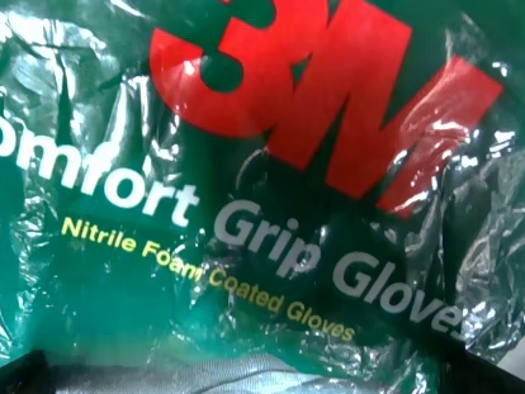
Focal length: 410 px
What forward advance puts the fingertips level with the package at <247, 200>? Roughly 0.5 centimeters.
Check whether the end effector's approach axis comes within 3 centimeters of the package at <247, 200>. Nope.
